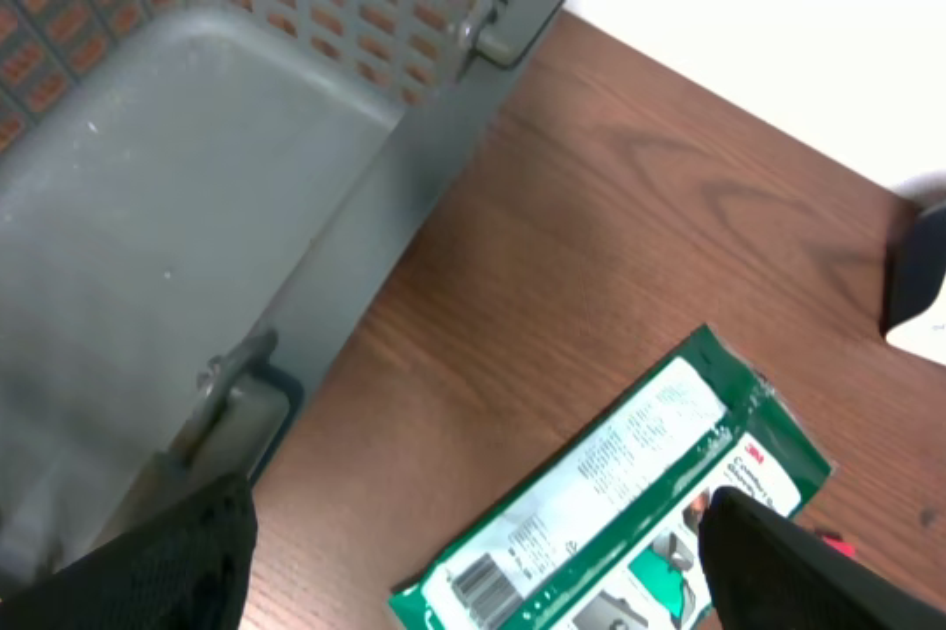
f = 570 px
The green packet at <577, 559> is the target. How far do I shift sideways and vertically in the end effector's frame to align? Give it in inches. To center the green packet at <577, 559> on the tool axis, the gripper moves 2.6 in right and 8.7 in down.
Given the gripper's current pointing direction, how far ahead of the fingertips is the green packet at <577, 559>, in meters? The remaining forward travel before the fingers are even with the green packet at <577, 559> is 0.181 m.
